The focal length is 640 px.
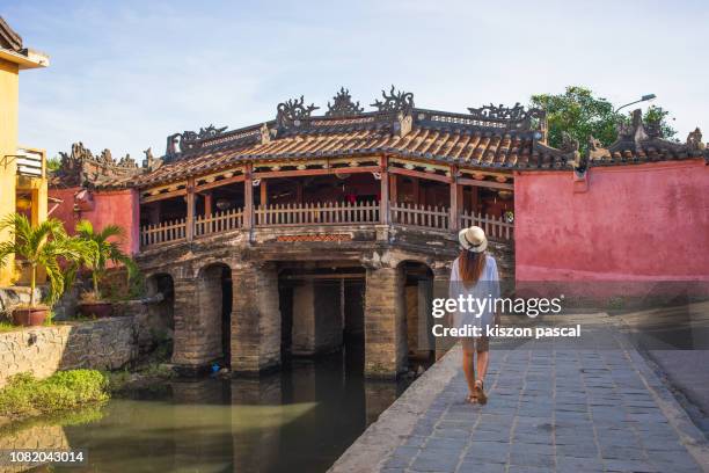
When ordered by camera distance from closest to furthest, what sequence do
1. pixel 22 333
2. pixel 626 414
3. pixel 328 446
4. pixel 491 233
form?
pixel 626 414
pixel 328 446
pixel 22 333
pixel 491 233

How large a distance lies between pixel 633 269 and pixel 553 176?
8.96ft

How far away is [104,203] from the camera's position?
63.1 feet

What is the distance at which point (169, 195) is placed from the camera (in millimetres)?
18484

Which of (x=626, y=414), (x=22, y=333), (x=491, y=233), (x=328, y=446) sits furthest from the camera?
(x=491, y=233)

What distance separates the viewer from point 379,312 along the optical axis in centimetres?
1579

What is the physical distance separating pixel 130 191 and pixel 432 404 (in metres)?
15.0

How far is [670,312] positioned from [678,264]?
72.4 inches

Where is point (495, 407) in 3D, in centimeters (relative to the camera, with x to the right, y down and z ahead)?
(134, 162, 604)

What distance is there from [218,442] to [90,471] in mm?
2275

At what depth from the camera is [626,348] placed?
364 inches

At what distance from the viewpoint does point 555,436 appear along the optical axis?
5066mm

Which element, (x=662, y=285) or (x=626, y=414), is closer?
(x=626, y=414)

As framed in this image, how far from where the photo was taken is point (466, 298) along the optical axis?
613cm

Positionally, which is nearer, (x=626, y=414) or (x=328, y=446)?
(x=626, y=414)

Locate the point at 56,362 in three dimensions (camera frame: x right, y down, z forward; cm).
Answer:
(-678, 286, 1445)

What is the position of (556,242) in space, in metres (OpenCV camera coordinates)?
(4.69, 0.15, 14.74)

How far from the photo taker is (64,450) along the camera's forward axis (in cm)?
1080

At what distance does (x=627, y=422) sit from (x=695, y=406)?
1107mm

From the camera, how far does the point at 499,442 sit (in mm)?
4906

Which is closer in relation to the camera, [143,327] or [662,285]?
[662,285]

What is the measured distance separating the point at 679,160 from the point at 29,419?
47.8ft

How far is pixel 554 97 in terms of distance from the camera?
30.8m
